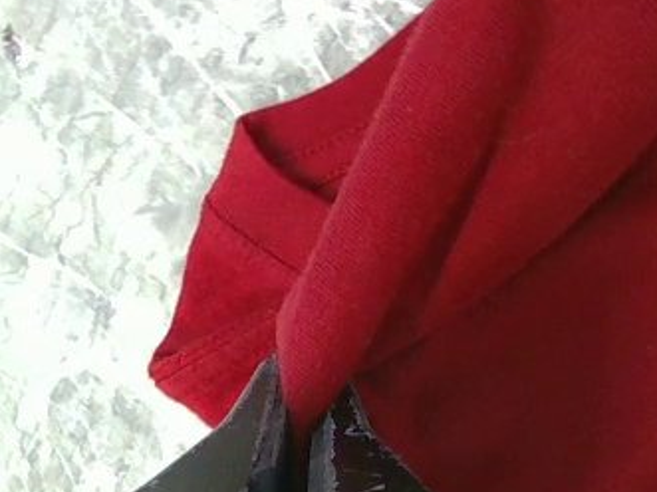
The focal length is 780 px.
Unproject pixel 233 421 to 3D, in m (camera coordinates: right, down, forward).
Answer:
(-0.014, 0.025, 0.111)

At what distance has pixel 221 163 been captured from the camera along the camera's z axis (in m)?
0.21

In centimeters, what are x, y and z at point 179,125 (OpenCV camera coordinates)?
(-4.1, -3.3, 22.0)

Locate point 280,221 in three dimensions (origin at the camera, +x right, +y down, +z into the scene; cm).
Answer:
(-1.1, -0.6, 18.9)

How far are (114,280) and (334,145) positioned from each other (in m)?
0.08

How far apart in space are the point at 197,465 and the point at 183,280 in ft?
0.39

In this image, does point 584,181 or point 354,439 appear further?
point 584,181

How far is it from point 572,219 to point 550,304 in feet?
0.07

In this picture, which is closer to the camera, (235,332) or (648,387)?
(648,387)

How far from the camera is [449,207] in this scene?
129mm

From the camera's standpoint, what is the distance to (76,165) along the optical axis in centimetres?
23.3

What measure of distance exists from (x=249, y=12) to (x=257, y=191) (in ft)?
0.18

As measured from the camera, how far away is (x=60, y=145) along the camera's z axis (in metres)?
0.24

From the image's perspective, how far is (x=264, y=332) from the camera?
0.19 m

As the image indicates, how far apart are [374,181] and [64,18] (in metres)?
0.15

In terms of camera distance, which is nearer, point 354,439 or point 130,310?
point 354,439

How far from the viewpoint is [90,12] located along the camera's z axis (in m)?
0.24

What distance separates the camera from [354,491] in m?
0.09

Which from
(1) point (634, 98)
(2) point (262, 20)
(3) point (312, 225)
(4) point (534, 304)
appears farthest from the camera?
(2) point (262, 20)

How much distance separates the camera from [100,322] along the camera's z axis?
22.5 cm

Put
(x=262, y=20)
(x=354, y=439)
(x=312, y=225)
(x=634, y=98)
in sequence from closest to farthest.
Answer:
1. (x=354, y=439)
2. (x=634, y=98)
3. (x=312, y=225)
4. (x=262, y=20)

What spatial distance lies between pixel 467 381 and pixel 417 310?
2.3 cm

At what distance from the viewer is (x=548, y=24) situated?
123mm
